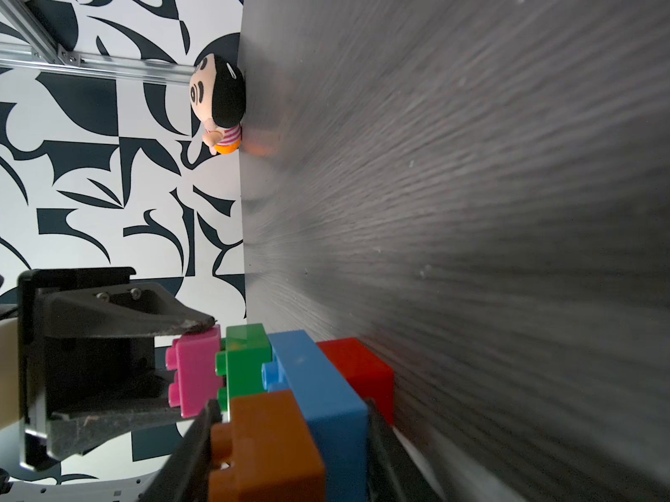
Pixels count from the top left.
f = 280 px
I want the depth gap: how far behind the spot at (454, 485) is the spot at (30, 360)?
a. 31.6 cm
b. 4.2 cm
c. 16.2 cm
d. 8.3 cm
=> b
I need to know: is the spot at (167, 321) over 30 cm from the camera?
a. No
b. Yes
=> a
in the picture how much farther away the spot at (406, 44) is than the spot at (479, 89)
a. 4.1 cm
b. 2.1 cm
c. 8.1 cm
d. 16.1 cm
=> b
